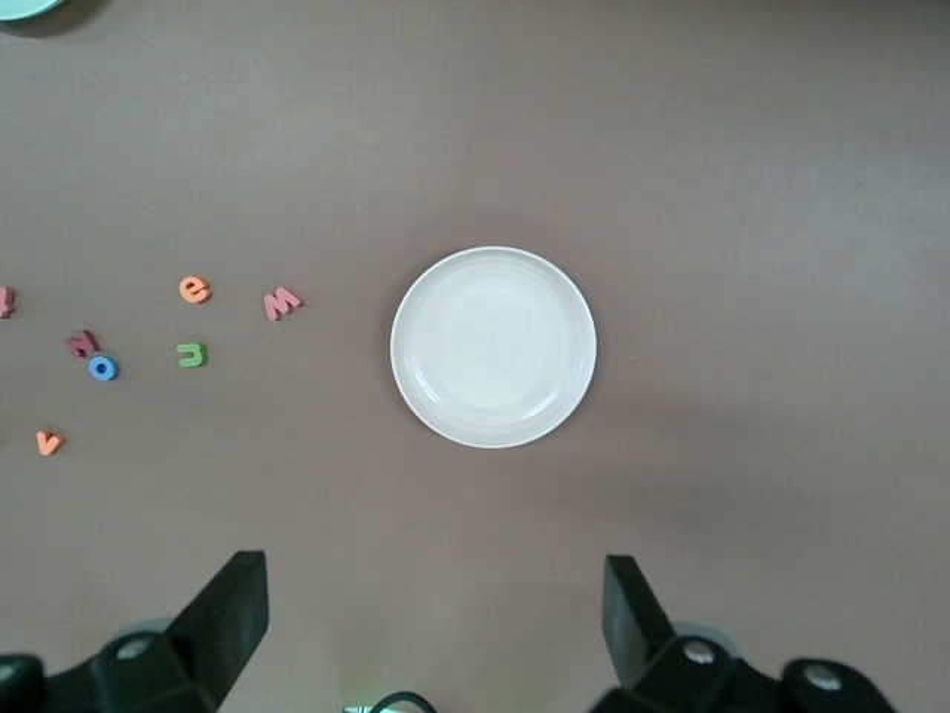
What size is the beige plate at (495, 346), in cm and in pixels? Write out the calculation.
Actual size ≈ 20.0 cm
Opposite edges: (389, 347), (597, 347)
Apparent size = 597 - 389 = 208 px
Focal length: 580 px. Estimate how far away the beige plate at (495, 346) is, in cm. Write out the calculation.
Depth = focal length × actual size / apparent size = 580 × 20.0 / 208 = 55.8 cm
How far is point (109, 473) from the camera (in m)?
0.611
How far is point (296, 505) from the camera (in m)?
0.617
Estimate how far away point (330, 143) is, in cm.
53.8
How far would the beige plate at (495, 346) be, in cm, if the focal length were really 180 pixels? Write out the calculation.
Depth = focal length × actual size / apparent size = 180 × 20.0 / 208 = 17.3 cm
